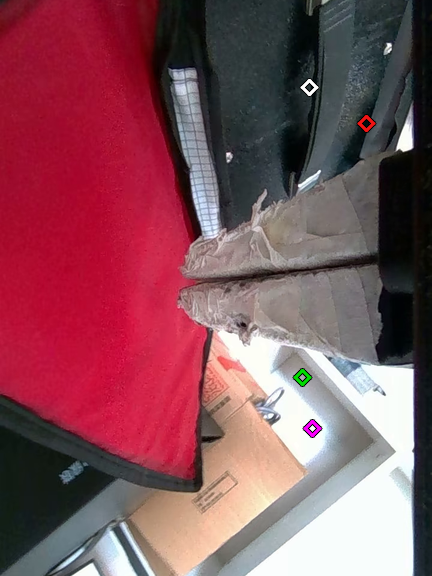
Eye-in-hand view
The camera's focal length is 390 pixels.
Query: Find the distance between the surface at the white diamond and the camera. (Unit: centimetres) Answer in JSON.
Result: {"value_cm": 25.0}
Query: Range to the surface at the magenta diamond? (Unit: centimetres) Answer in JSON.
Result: {"value_cm": 98.3}
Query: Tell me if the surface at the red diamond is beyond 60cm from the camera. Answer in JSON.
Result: {"value": false}
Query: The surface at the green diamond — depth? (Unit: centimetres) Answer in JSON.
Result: {"value_cm": 102.2}
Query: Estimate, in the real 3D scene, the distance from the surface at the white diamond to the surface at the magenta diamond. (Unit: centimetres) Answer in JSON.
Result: {"value_cm": 90.5}
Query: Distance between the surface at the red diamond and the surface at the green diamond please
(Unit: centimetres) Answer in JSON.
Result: {"value_cm": 79.8}
